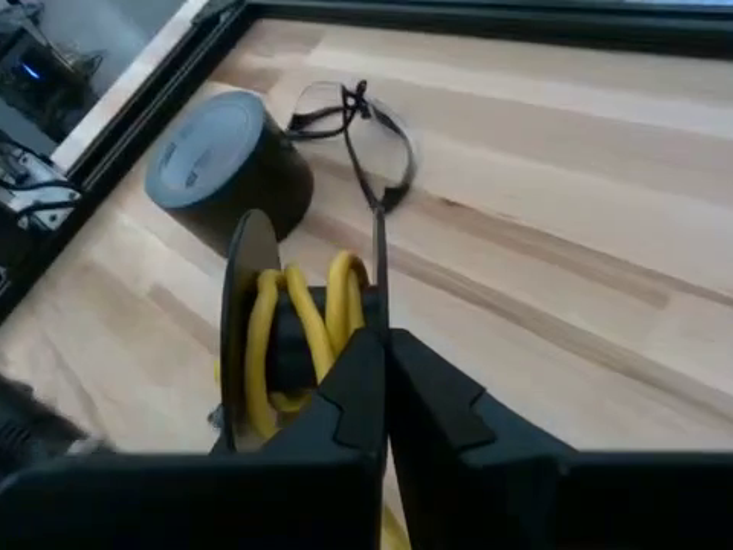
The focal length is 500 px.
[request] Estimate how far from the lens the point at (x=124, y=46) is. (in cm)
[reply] Approximately 268.5 cm.
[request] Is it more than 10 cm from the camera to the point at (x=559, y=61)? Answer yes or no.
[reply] Yes
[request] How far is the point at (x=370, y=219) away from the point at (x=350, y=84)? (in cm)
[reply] It comes to 15.1 cm.
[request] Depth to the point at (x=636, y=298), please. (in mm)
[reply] Depth: 255 mm.
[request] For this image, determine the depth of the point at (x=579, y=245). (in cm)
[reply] The depth is 28.0 cm.
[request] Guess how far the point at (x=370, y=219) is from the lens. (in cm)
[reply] It's about 34.9 cm away.
